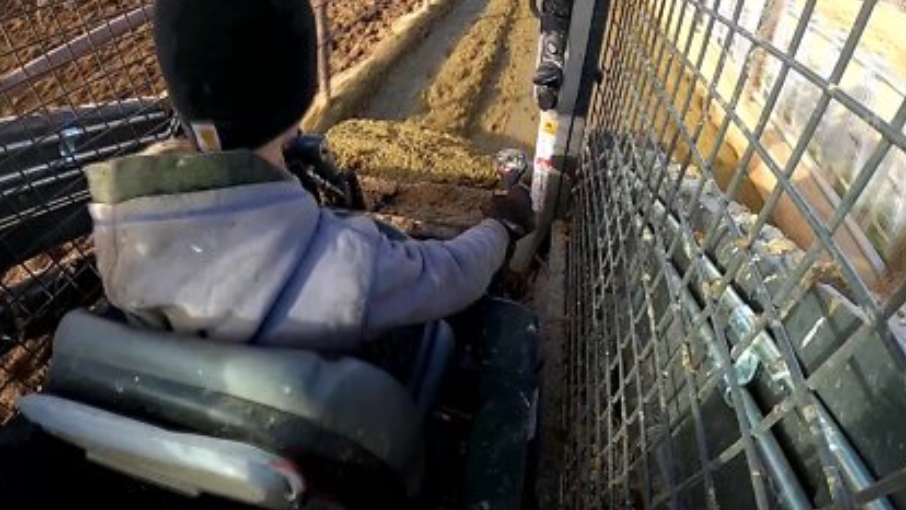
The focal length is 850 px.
* **depth of the operator seat:** 101 centimeters.
* **the jacket hood camera depth:** 107 centimeters.
* **depth to pixel 219,314:** 107 centimeters.
* **pixel 195,454 distance from lens:** 98 centimeters.
* **pixel 486,449 depth:** 135 centimeters.
* **range to pixel 123,255:** 108 centimeters.
